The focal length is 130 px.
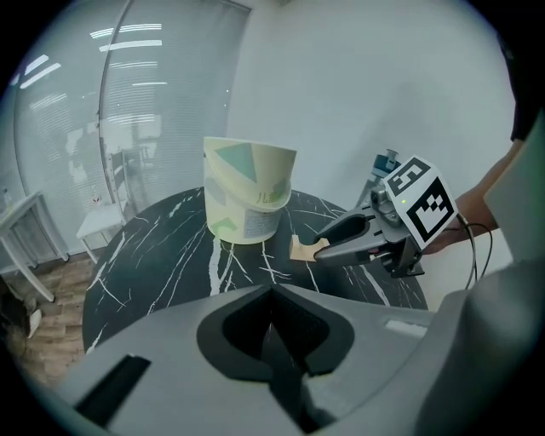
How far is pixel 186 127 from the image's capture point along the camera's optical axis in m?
0.82

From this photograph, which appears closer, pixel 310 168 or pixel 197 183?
pixel 310 168

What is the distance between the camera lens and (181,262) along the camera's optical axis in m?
0.19

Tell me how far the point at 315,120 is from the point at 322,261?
0.77 m

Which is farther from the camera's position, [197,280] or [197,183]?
[197,183]

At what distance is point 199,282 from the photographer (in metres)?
0.17

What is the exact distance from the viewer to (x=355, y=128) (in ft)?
1.57

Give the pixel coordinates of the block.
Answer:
[301, 249]

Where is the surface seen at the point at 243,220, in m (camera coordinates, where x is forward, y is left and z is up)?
(0.221, 0.052, -0.002)

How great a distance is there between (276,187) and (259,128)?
938 mm

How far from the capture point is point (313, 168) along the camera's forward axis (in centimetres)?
69.5

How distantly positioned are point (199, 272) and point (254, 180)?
170 millimetres

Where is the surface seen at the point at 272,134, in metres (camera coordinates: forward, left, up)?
(0.818, 0.005, 0.597)

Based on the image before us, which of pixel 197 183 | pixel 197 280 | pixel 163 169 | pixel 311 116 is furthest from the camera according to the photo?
pixel 197 183

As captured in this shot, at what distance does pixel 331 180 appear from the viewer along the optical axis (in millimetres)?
646

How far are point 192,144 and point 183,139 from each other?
0.283ft

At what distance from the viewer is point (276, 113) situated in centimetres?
74.0

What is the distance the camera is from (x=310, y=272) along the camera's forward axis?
0.22 metres
